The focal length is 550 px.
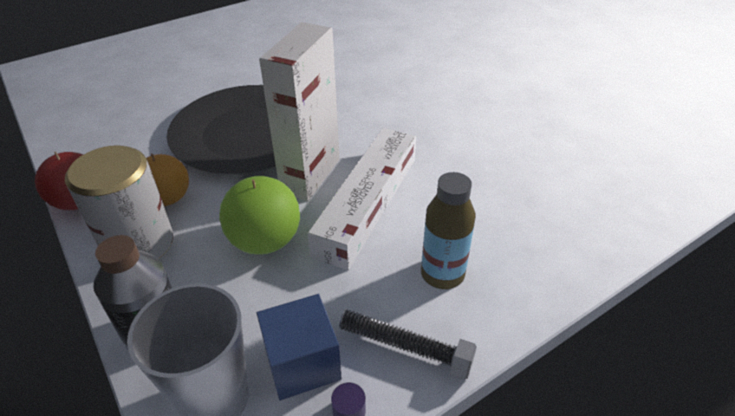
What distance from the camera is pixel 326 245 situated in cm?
55.4

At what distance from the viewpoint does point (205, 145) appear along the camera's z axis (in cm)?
71.8

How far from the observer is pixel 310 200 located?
2.116 ft

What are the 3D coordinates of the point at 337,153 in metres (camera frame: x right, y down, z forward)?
(-0.038, -0.068, 0.689)

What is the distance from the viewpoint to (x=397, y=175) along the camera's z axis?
2.103 feet

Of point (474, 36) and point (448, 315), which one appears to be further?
point (474, 36)

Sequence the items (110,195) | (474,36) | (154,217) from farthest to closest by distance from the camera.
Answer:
(474,36)
(154,217)
(110,195)

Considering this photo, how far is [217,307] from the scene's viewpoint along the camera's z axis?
0.43 metres

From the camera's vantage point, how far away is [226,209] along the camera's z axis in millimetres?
544

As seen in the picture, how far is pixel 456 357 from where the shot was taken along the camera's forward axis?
0.46 m

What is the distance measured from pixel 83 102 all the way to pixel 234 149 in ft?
0.89

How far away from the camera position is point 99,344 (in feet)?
1.66

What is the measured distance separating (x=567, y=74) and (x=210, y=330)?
0.67 m

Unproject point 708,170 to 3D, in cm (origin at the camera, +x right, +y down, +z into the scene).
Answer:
(42.2, -4.7, 67.9)

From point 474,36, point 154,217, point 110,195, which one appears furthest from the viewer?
point 474,36

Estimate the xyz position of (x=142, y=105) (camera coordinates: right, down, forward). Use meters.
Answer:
(-0.326, -0.149, 0.796)

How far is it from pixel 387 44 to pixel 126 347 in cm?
63.9

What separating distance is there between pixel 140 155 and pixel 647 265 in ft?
1.72

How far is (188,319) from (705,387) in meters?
1.33

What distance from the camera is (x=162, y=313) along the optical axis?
0.42 metres

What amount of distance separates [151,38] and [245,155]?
39.8cm

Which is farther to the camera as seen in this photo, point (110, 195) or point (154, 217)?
point (154, 217)
